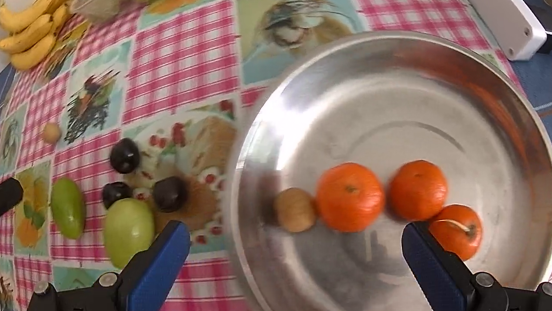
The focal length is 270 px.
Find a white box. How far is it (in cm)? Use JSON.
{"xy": [502, 7], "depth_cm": 17.7}
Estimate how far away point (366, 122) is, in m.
0.188
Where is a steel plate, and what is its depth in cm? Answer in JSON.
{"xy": [491, 92], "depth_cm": 16.3}
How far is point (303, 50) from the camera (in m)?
0.219
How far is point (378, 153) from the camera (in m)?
0.181
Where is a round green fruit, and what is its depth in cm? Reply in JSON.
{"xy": [128, 234], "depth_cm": 15.1}
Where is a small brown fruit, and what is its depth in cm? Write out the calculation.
Location: (294, 209)
Edge pixels: (289, 188), (300, 231)
Span in the image = sqrt((300 - 289)^2 + (231 - 188)^2) = 44 px
Physical span: about 2.7 cm
Depth = focal length * physical span / span in the image = 270 * 2.7 / 44 = 16.6 cm
